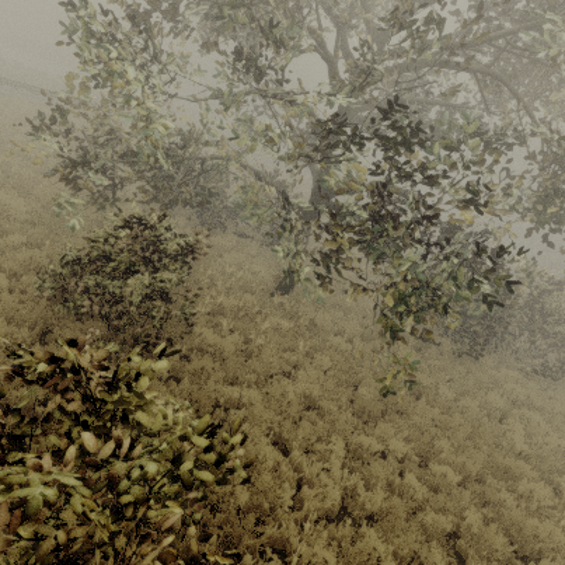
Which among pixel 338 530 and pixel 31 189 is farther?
pixel 31 189

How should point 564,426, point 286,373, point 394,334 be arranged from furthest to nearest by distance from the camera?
point 564,426 > point 286,373 > point 394,334

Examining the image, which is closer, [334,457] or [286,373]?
[334,457]

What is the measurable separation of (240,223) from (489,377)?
11551mm

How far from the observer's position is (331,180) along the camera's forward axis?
25.6 ft

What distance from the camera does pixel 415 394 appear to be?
451 inches

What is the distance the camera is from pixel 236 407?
8449 mm

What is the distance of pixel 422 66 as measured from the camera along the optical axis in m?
10.9

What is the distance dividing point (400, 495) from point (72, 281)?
7026 mm

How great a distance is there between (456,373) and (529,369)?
3.94m

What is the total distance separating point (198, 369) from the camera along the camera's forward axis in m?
8.39

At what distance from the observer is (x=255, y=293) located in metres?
12.3

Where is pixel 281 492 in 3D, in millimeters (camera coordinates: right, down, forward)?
(-5, 2940, 6219)

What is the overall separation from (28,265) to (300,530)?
7779 millimetres

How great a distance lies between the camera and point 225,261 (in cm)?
1491

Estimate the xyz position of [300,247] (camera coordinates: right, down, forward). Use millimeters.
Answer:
(416, -744, 9668)

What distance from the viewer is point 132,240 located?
26.6 feet

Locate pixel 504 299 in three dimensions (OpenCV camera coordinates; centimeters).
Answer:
(633, 49, 1253)

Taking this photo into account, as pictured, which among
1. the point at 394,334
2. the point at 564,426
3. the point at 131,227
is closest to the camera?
the point at 394,334

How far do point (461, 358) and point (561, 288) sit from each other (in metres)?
5.81

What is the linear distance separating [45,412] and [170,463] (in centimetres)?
96

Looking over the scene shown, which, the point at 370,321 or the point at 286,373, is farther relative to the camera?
the point at 370,321

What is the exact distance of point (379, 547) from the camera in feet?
19.2
